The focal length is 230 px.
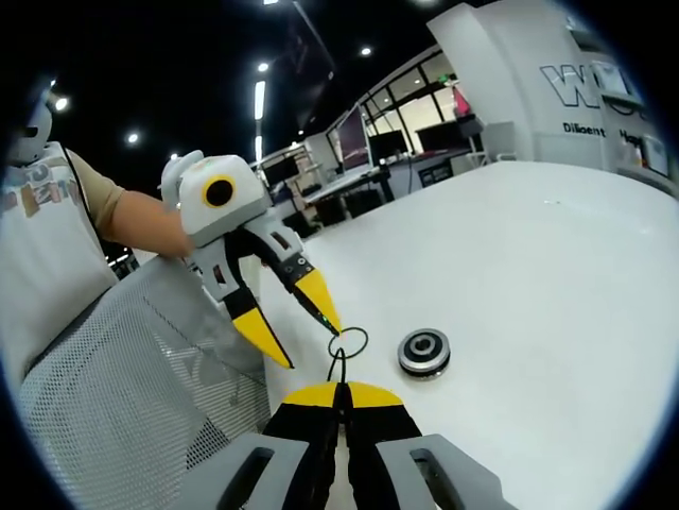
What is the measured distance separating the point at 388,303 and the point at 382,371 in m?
0.093

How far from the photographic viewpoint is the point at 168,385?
0.170 meters

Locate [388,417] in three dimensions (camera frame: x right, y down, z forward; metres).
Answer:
(0.017, 0.054, 0.068)

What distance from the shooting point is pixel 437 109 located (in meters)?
2.439

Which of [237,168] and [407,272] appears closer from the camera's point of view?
[237,168]

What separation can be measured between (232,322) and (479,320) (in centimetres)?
20.6

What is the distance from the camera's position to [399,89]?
275.2 cm

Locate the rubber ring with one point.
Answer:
[361, 329]

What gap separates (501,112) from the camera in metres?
1.284

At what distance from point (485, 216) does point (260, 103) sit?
323.4cm

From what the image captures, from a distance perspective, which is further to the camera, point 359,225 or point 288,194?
point 288,194

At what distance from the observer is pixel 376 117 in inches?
140.09

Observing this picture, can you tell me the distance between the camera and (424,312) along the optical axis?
21.7 cm

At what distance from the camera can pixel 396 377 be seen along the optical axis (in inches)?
6.55

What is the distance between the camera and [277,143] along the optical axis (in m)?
4.294

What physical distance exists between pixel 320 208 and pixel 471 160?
2135 millimetres

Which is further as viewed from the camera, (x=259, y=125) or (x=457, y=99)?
(x=259, y=125)

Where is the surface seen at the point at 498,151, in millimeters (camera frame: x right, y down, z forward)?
(1498, -1136, 1548)
